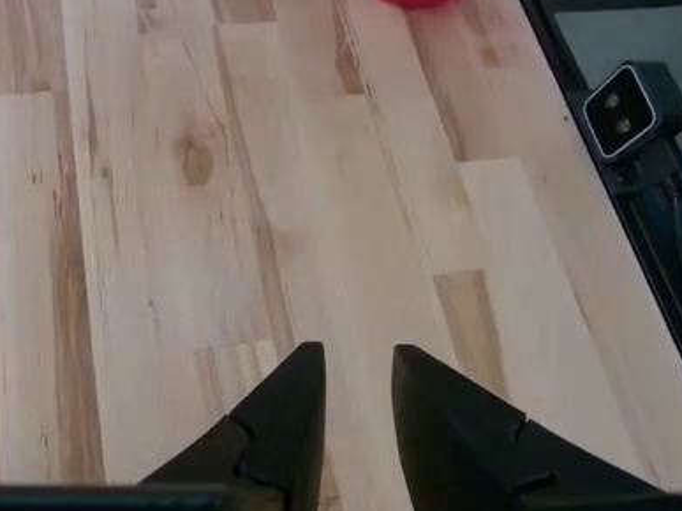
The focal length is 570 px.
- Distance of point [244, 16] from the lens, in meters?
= 0.379
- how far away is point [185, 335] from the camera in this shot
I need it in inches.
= 11.1
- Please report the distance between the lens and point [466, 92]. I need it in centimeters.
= 38.8
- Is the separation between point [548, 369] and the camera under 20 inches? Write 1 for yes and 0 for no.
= 1
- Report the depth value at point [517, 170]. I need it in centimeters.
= 36.8
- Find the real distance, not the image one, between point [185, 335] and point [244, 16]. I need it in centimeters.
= 22.0
